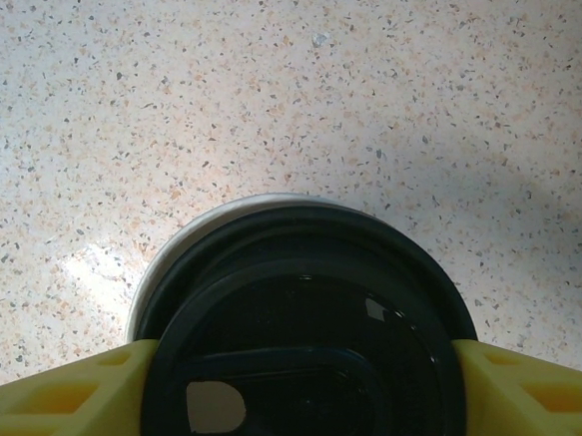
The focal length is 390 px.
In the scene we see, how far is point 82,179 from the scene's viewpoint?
226 millimetres

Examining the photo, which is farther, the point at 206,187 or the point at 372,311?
the point at 206,187

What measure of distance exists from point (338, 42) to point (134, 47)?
11.8 centimetres

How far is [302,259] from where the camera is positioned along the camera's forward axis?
78 mm

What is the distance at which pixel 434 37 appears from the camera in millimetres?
214

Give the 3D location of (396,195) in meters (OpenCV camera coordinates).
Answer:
(0.058, -0.013, 0.213)

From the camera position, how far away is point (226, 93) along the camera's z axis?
221 millimetres

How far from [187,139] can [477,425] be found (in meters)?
0.195

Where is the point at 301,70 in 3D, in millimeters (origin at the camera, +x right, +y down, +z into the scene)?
(6, -83, 219)

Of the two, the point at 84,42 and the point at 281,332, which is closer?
the point at 281,332

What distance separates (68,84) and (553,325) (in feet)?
0.998

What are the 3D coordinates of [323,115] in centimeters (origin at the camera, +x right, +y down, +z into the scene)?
(1.8, -5.7, 21.7)

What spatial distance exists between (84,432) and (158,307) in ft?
0.118

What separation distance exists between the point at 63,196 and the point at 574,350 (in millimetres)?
296

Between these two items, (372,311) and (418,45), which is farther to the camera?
(418,45)

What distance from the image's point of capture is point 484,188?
0.689 feet

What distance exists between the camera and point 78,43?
229mm

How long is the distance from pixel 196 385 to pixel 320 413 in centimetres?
2.7

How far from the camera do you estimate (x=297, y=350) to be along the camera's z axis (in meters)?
0.080

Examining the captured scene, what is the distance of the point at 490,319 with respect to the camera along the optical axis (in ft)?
0.681

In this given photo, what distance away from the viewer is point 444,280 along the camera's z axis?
0.089 meters
